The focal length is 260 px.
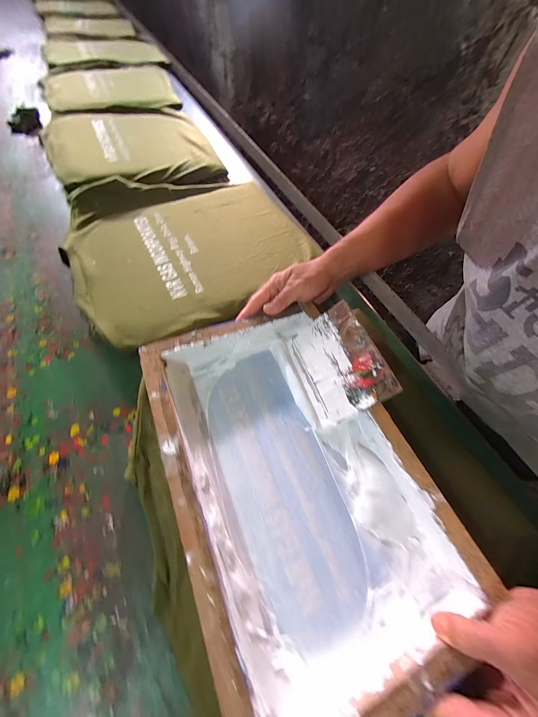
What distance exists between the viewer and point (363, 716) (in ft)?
0.668

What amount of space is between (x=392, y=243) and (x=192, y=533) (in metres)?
0.444

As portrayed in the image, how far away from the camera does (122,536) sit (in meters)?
0.304

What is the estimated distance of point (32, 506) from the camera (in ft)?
1.037

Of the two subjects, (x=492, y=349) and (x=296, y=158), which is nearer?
(x=492, y=349)

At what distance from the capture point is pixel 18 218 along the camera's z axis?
0.595m

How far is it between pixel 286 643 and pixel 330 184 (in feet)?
4.650

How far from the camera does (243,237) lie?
543mm

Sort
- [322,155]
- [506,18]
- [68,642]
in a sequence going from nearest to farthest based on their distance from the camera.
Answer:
[68,642], [506,18], [322,155]

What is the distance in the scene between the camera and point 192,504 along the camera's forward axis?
266 mm

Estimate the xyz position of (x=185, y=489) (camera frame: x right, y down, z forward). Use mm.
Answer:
(-89, 140, 273)

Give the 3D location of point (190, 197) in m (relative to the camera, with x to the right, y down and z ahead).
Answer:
(-0.192, -0.391, 0.621)

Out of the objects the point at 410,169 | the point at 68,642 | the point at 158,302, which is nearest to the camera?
the point at 68,642

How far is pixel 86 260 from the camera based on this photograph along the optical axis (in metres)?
0.482

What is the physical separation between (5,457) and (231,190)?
2.242 ft

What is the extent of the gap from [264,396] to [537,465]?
1.348ft

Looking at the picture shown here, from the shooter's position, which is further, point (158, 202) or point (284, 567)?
point (158, 202)

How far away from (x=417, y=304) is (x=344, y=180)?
0.595 m

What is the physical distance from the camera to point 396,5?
0.680 metres

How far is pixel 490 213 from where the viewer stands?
0.246 meters

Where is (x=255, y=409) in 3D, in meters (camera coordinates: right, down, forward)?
(-0.019, 0.073, 0.365)

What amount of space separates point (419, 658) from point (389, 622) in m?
0.037
